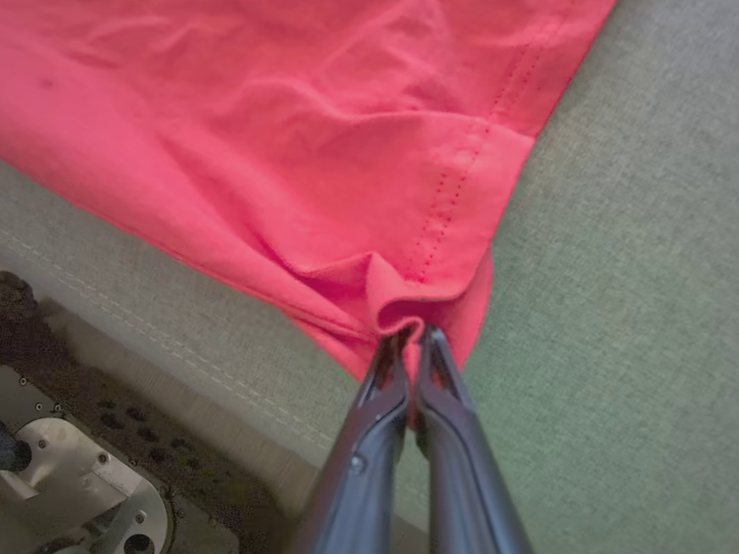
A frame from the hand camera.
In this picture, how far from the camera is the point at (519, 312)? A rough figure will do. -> 14 cm
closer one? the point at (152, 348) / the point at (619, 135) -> The point at (619, 135)
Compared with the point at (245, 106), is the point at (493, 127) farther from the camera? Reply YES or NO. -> NO
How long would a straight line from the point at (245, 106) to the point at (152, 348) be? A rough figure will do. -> 11 cm
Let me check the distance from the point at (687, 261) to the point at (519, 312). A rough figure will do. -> 6 cm
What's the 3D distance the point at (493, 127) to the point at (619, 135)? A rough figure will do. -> 4 cm
